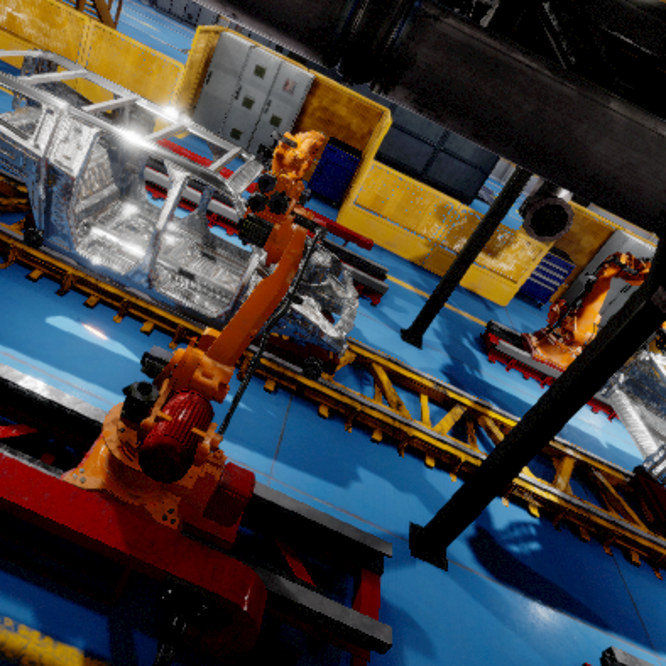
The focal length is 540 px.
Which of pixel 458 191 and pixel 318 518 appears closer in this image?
pixel 318 518

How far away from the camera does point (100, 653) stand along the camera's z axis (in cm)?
310

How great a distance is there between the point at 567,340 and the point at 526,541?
13.8ft

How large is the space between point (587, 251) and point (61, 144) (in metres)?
12.0

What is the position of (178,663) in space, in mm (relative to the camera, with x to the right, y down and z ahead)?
(-960, 2021, 3277)

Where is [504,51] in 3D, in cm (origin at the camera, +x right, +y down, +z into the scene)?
(81, -136, 268)

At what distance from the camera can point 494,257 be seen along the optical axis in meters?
11.5

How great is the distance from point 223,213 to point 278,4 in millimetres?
5967

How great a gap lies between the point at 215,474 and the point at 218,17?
27706mm

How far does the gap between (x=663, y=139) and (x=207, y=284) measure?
451cm

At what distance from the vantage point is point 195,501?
143 inches

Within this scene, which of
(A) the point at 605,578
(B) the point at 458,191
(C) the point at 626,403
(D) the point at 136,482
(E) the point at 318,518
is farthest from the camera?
(B) the point at 458,191

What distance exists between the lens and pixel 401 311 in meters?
9.23

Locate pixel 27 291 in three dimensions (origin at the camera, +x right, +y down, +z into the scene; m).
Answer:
(-3.13, -0.42, 5.23)

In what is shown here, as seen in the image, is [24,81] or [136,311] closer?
[24,81]

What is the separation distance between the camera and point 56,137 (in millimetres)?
4667

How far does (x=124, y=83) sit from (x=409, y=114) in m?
10.6

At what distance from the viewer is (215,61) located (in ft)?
36.6

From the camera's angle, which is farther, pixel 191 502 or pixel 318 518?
pixel 318 518

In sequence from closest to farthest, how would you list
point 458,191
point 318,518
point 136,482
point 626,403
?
1. point 136,482
2. point 318,518
3. point 626,403
4. point 458,191

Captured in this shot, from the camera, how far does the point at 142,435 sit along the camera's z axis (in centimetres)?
309

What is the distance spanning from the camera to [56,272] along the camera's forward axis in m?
5.55

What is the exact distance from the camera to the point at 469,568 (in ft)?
16.9
